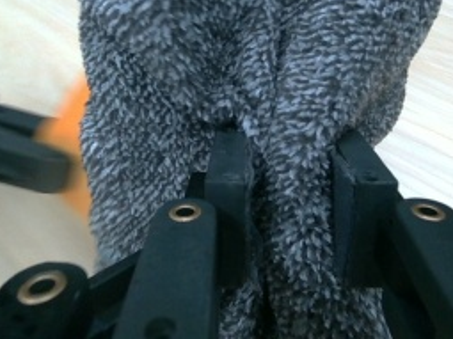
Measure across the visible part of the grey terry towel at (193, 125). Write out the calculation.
True size: about 8.7 cm
Edge pixels: (82, 125), (391, 125)
Size in pixels = 391 - 82 = 309 px
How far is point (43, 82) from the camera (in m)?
0.299
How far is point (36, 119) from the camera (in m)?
0.167
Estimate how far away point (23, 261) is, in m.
0.220
